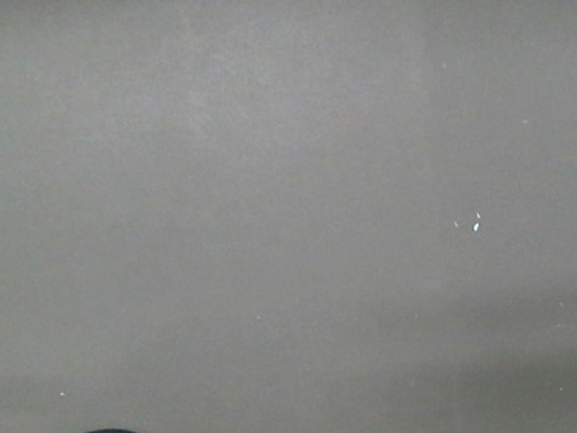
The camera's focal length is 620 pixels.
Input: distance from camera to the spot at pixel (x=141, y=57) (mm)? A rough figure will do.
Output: Close to 594 millimeters.
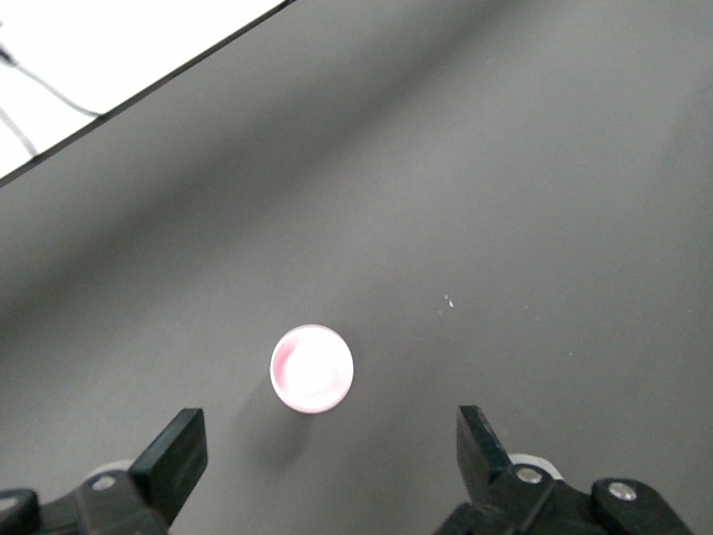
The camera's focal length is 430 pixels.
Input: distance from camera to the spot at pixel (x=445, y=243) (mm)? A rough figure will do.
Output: Close to 564 millimeters.
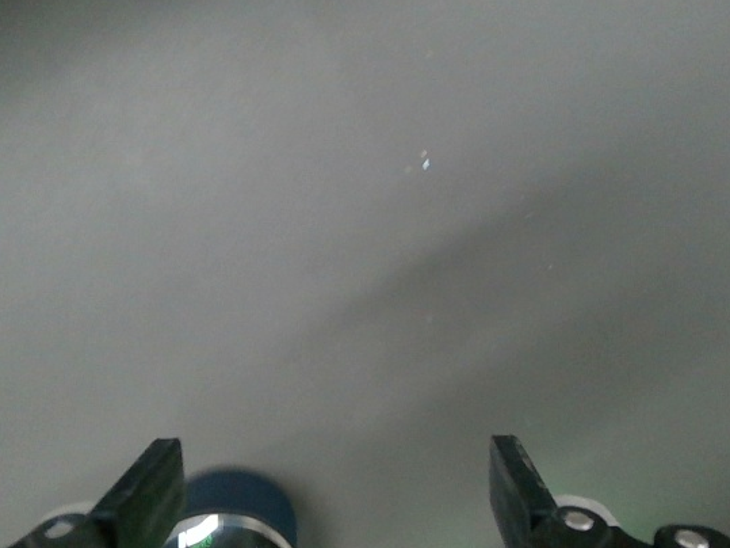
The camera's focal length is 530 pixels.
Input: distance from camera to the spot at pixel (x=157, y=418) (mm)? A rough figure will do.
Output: Close to 563 millimeters.
